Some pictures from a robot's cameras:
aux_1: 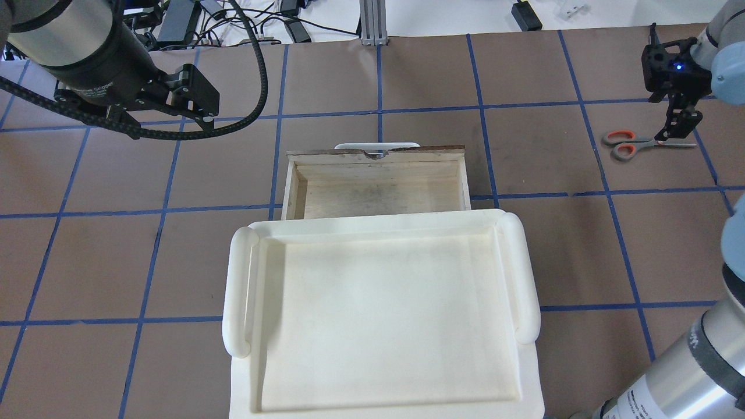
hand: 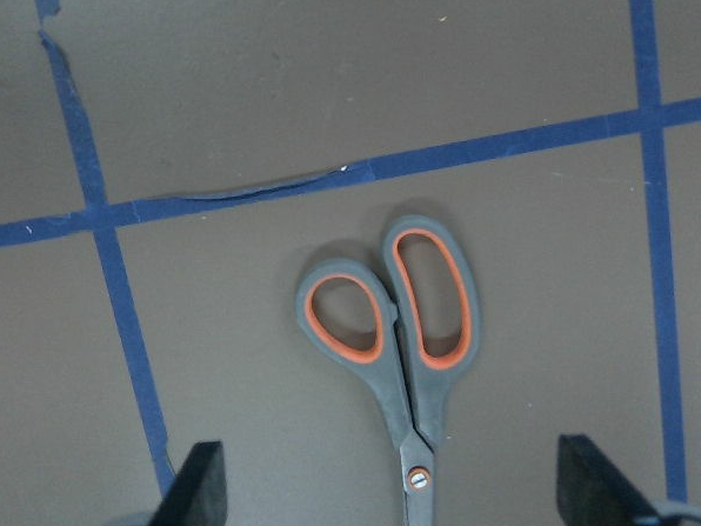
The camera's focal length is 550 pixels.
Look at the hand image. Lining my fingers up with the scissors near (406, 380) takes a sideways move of 1.4 centimeters right.
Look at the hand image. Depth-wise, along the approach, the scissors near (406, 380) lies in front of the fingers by 8.6 centimeters.
